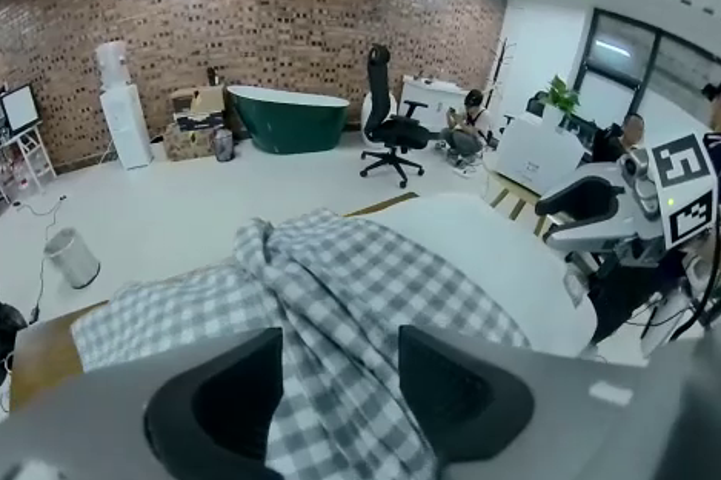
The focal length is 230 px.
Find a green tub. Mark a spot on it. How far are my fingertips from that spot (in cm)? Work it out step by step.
Where the fingertips would meet: pixel (355, 322), depth ≈ 11.0 cm
Green tub: pixel (285, 123), depth ≈ 211.2 cm
Ahead = object depth − fingertip depth = 211.2 − 11.0 = 200.2 cm
Right of the fingertips ≈ -52.4 cm
Down from the fingertips ≈ -92.1 cm
Straight-line distance = √(ahead² + right² + down²) = √(200.2² + (-52.4)² + (-92.1)²) = 226.5 cm
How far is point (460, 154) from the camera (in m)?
2.646
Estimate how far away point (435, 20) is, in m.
2.504
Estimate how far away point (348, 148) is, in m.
2.592
